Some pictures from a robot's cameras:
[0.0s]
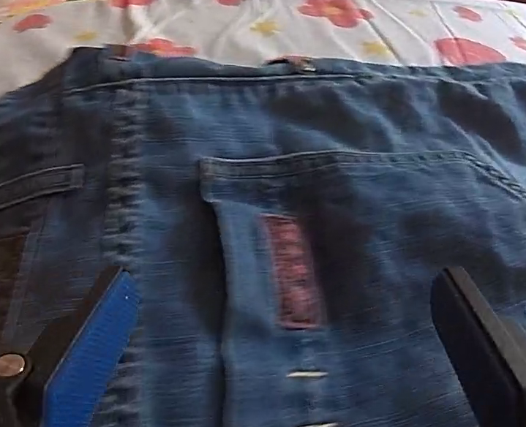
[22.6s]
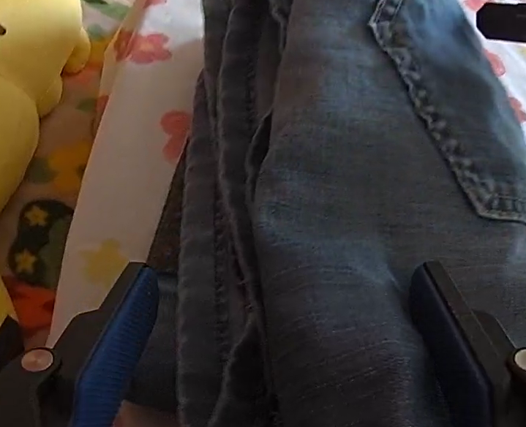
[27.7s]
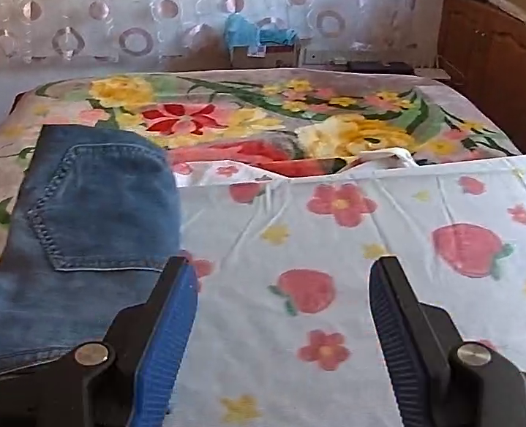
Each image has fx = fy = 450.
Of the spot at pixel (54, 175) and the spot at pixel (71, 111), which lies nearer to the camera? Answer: The spot at pixel (54, 175).
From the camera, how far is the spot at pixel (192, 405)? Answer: 260 mm.
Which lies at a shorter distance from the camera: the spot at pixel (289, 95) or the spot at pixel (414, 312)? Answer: The spot at pixel (414, 312).
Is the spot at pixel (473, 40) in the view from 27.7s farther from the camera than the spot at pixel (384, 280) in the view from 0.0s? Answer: Yep.
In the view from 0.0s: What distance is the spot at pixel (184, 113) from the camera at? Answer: 195 mm.
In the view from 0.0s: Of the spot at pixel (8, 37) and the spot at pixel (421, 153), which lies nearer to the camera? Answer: The spot at pixel (421, 153).
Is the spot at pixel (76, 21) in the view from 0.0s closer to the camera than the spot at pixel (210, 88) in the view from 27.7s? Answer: Yep.
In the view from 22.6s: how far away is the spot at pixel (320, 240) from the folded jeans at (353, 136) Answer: 33 mm.
